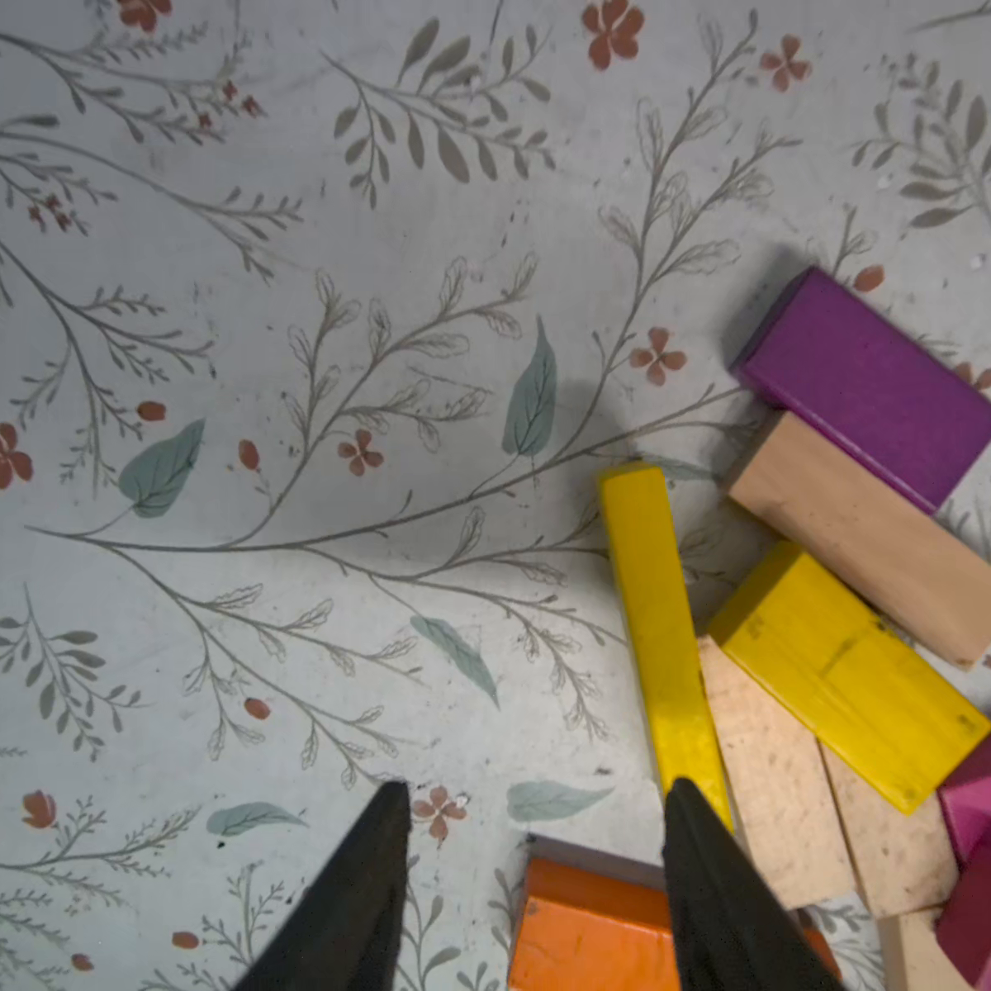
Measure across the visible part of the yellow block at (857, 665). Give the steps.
Real size ≈ 2.7 cm
Endpoints: (804, 724), (889, 631)
Apparent size = √((889 − 804)² + (724 − 631)²) = 126 px
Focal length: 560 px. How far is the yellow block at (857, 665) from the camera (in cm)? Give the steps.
Depth = focal length × real size ÷ apparent size = 560 × 2.7 ÷ 126 = 12.0 cm
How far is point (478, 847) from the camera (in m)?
0.167
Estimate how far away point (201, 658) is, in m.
0.167
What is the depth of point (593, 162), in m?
0.147
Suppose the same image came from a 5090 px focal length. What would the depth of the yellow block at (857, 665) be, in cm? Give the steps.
Depth = focal length × real size ÷ apparent size = 5090 × 2.7 ÷ 126 = 109.1 cm
